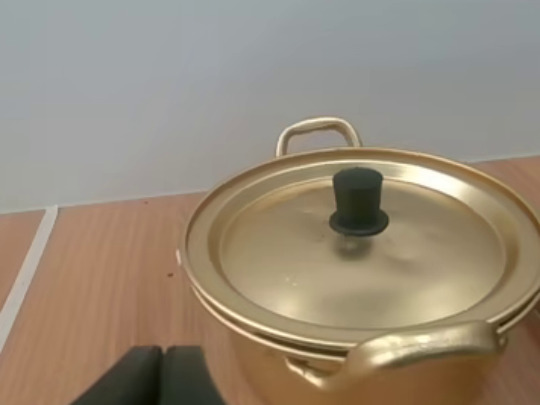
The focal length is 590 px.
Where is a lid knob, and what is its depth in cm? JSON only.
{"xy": [360, 200], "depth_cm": 26.9}
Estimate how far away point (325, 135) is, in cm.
48.0
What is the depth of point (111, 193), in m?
0.50
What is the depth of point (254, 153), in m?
0.49
